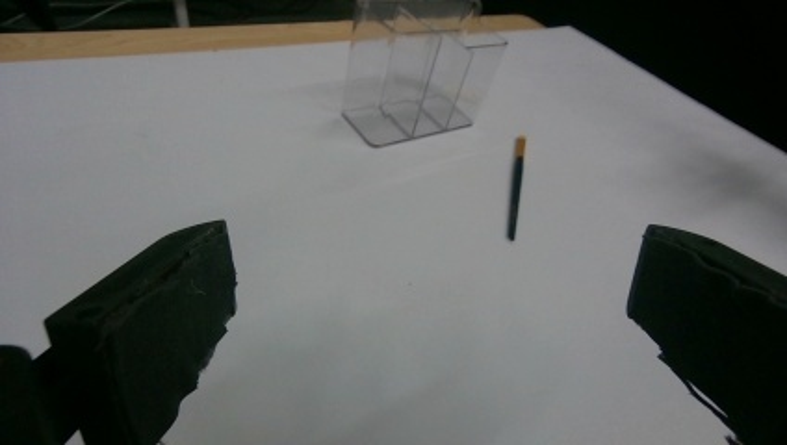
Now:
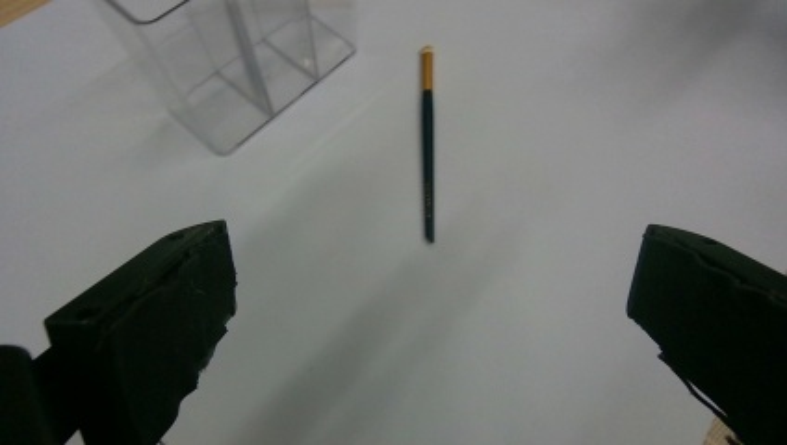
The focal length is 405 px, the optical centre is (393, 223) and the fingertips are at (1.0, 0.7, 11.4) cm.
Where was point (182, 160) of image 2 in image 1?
[342, 143]
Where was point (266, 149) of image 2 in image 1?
[399, 156]
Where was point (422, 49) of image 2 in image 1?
[518, 136]
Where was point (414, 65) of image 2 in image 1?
[511, 143]
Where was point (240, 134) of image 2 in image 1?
[387, 140]
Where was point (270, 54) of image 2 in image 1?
[416, 109]
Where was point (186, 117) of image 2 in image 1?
[352, 121]
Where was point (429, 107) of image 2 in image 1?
[520, 166]
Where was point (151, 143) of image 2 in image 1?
[322, 129]
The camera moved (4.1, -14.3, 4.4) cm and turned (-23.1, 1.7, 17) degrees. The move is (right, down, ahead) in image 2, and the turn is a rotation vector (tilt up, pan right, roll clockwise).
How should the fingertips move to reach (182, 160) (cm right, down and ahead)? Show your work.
Match in image 1: (342, 143)
Lens distortion: small
With the camera's turn undone = (342, 143) rotated by (23.1, -1.7, -17) degrees = (267, -25)
Shift in y = -25 - 160 = -185 px
Pixels from centre = -25 - 223 = -248 px
Depth = (focal length * move down - pixels from centre * move ahead) / shift = (405 * (-14.3) - (-248) * 4.4) / (-185) = (-5791.5 - (-1091.2)) / (-185) = -4700.3 / (-185) = 25.4 cm
Right of the camera = (x - centre x) * depth / focal length = (182 - 393) * 25.4 / 405 = -13.2 cm
Down from the camera = (y - centre y) * depth / focal length = (160 - 223) * 25.4 / 405 = -4.0 cm
Offset = (right, down, depth) - fingertips = (-13.2, -4.0, 25.4) - (1.0, 0.7, 11.4) = (-14.2, -4.7, 14.0) cm
Between the fingers? no
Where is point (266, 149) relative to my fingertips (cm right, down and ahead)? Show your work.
Match in image 1: (399, 156)
Lens distortion: small
With the camera's turn undone = (399, 156) rotated by (23.1, -1.7, -17) degrees = (337, -29)
Shift in y = -29 - 149 = -178 px
Pixels from centre = -29 - 223 = -252 px
Depth = (focal length * move down - pixels from centre * move ahead) / shift = (405 * (-14.3) - (-252) * 4.4) / (-178) = (-5791.5 - (-1108.8)) / (-178) = -4682.7 / (-178) = 26.3 cm
Right of the camera = (x - centre x) * depth / focal length = (266 - 393) * 26.3 / 405 = -8.2 cm
Down from the camera = (y - centre y) * depth / focal length = (149 - 223) * 26.3 / 405 = -4.8 cm
Offset = (right, down, depth) - fingertips = (-8.2, -4.8, 26.3) - (1.0, 0.7, 11.4) = (-9.2, -5.5, 14.9) cm
Between the fingers? no
